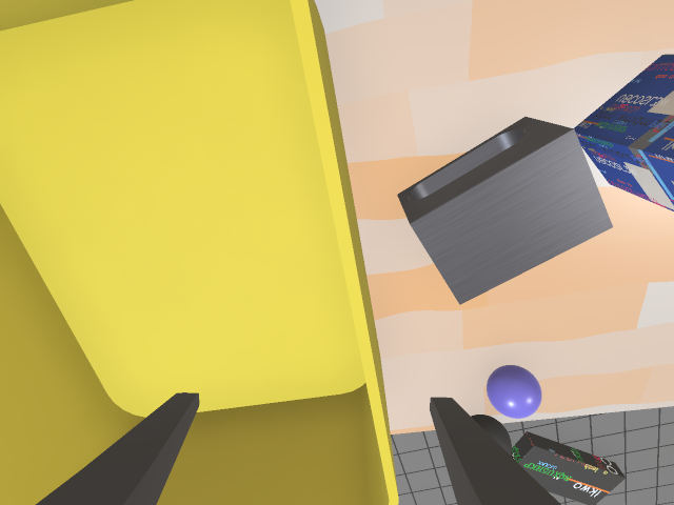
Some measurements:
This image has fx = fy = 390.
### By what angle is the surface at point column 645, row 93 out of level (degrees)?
90 degrees

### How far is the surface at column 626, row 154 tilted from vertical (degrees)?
0 degrees

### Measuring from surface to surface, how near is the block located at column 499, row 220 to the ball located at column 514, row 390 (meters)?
0.101 m

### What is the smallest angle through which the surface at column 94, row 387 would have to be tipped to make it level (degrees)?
90 degrees

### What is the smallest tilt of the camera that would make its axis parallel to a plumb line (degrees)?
25 degrees

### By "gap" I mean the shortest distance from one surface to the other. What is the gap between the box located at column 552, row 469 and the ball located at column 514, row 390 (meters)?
0.054 m

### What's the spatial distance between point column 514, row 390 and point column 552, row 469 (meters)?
0.125 m

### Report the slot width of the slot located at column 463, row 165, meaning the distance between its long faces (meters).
0.028 m

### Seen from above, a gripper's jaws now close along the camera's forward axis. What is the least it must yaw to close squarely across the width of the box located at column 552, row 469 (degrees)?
24 degrees

